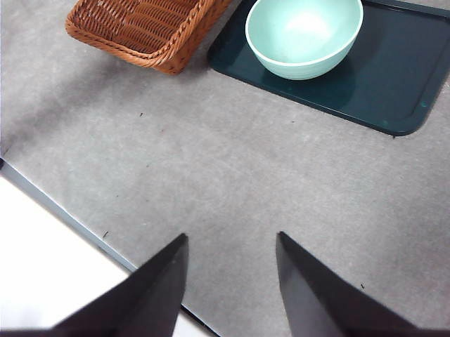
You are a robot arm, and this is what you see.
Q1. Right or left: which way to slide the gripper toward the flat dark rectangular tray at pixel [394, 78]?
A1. Right.

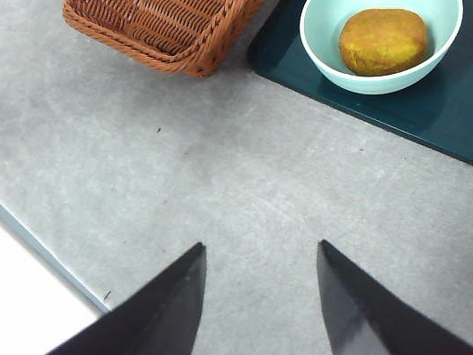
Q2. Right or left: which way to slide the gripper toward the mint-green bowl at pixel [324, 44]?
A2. Right.

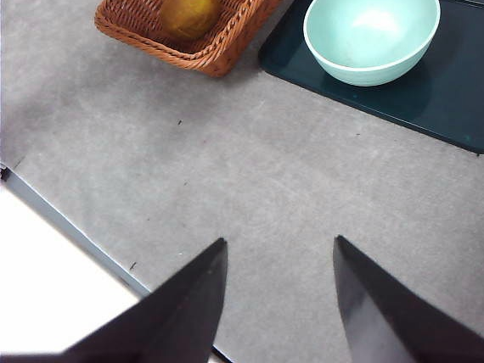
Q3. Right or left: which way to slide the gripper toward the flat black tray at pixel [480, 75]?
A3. Right.

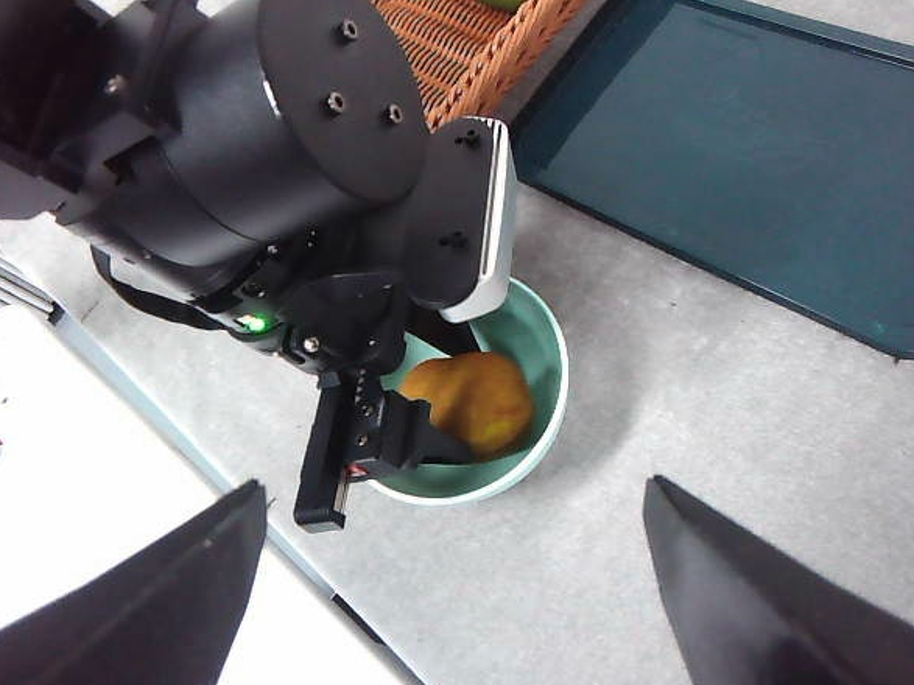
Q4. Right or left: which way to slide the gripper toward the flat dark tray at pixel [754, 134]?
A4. Right.

